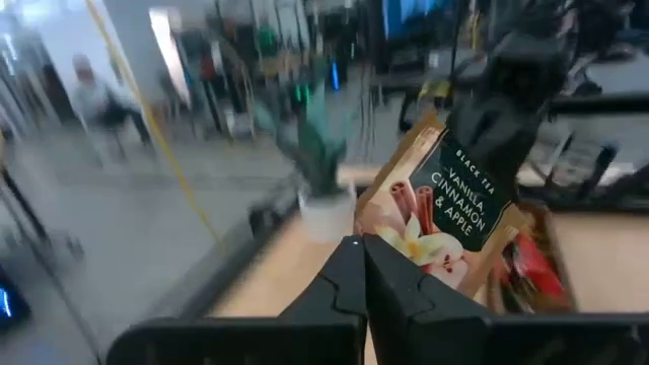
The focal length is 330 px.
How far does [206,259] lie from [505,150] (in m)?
2.082

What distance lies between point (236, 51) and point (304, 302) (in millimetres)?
4968

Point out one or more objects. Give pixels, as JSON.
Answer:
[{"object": "sachet", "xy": [445, 207]}]

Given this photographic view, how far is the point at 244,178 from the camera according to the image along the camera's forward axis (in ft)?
10.566

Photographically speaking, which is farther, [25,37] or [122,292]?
[25,37]

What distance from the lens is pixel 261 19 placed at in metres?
4.411

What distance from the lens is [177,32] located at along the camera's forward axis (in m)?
4.326

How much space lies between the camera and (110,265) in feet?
7.247

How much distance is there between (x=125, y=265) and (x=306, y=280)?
2.196 meters

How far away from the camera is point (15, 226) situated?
2.694 metres

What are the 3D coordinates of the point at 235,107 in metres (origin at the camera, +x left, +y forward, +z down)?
(1.320, 4.735, -1.123)

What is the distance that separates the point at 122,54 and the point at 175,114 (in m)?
0.979

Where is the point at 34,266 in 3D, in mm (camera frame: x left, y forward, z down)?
(2112, 2348, 581)

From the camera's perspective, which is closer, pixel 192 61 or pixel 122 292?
pixel 122 292

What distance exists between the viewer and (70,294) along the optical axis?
1970 mm

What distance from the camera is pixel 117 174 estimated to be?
4.059 meters

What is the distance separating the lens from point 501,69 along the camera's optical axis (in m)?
0.281

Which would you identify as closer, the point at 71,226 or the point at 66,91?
the point at 71,226
